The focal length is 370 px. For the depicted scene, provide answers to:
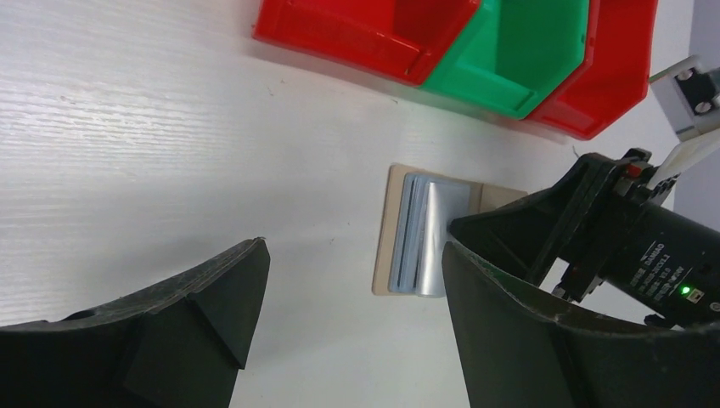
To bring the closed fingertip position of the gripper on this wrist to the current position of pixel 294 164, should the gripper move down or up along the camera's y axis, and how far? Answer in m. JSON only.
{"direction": "up", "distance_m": 0.046}

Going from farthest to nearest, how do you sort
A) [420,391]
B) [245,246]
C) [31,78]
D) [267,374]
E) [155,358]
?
[420,391]
[267,374]
[31,78]
[245,246]
[155,358]

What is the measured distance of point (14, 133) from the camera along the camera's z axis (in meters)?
0.170

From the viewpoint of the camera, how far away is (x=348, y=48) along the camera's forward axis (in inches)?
8.69

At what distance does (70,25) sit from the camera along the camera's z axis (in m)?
0.178

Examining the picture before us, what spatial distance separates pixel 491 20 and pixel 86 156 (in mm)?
334

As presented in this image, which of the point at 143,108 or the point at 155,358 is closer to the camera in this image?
the point at 155,358

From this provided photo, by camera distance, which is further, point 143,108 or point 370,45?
point 370,45

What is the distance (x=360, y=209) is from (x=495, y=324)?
194mm

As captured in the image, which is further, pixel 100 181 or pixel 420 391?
pixel 420 391

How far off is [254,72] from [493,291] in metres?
0.199

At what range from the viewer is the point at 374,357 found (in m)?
0.295

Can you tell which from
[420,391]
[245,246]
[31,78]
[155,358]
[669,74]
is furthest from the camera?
[420,391]

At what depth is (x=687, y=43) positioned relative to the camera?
1.946 feet

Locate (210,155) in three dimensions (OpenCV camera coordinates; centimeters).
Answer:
(-9.2, -3.1, 21.7)

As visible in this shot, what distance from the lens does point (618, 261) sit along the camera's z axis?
217 mm

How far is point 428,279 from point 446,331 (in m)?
0.057

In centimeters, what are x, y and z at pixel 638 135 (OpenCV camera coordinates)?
(38.9, -10.3, 51.8)

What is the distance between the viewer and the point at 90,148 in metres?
0.186

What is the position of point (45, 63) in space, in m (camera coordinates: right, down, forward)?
(-0.153, -0.069, 0.174)

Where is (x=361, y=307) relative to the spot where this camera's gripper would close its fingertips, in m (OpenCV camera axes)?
(0.002, 0.060, 0.135)

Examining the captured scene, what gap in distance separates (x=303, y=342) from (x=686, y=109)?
0.879ft

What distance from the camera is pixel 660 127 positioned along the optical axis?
55.6 cm

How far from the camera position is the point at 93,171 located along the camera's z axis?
0.187 m

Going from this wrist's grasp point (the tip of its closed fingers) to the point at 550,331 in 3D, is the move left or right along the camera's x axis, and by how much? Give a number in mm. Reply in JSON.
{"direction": "right", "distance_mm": 36}

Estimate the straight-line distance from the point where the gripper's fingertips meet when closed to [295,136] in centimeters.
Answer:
12.2

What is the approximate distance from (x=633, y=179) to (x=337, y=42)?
18.4 centimetres
